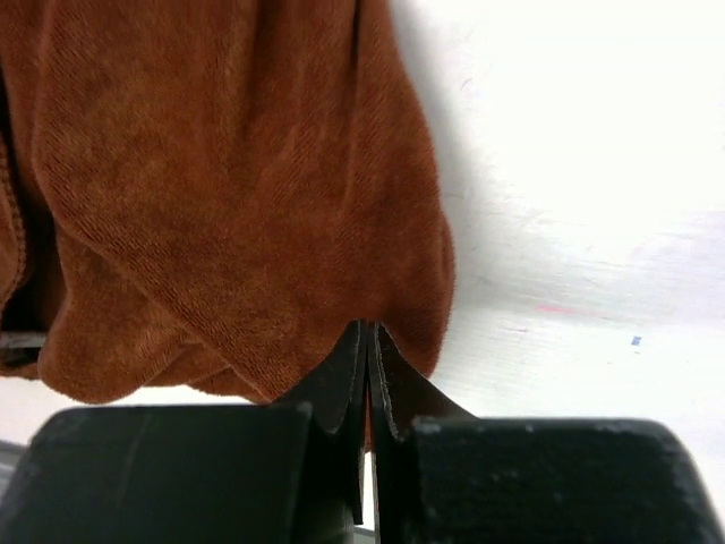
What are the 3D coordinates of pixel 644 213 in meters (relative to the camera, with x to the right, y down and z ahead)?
(0.089, -0.021, 0.145)

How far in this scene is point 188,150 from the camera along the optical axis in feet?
0.483

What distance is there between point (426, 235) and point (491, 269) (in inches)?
1.37

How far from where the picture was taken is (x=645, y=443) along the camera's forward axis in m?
0.032

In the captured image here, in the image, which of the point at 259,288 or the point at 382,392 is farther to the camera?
the point at 259,288

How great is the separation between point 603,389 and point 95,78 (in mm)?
218

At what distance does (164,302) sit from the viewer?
0.513 ft

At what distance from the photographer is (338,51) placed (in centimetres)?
13.1

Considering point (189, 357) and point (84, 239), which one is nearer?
point (84, 239)

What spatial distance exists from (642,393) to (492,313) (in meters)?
0.071

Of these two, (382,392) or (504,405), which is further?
(504,405)

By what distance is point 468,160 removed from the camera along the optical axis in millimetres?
148

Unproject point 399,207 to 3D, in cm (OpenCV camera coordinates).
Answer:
(0.9, -2.3, 14.5)

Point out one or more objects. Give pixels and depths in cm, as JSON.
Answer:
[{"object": "towel", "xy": [227, 193], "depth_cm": 15.2}]

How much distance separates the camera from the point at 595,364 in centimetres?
17.7

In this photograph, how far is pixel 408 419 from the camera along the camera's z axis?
0.073m

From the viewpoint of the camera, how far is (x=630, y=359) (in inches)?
6.79

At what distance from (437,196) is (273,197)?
55mm
